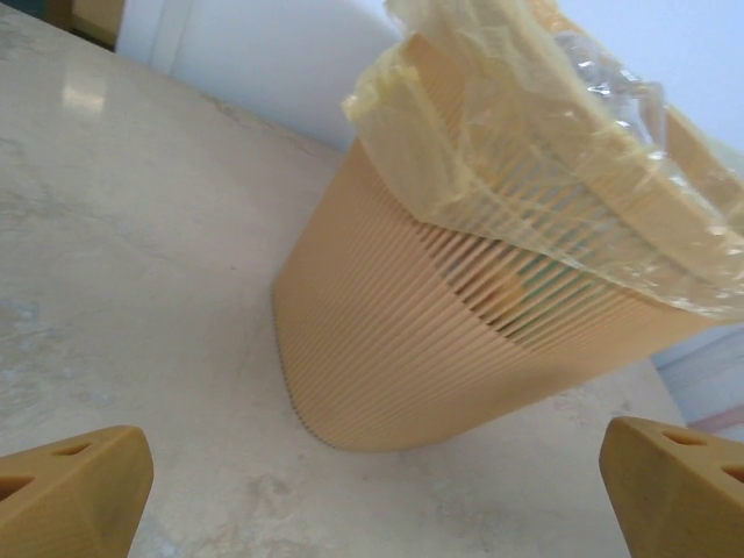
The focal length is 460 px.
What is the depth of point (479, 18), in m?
0.184
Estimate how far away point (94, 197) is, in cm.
38.5
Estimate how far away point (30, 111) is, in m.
0.401
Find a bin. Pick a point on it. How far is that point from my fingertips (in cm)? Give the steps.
Where the fingertips would meet: at (371, 441), depth ~ 9.4 cm
Bin: at (433, 319), depth ~ 25.1 cm
Forward = object depth - fingertip depth = 25.1 - 9.4 = 15.7 cm
Right of the fingertips ~ 3.5 cm
Down from the fingertips ~ -1.1 cm
Distance = sqrt(forward**2 + right**2 + down**2) = sqrt(15.7**2 + 3.5**2 + (-1.1)**2) = 16.1 cm
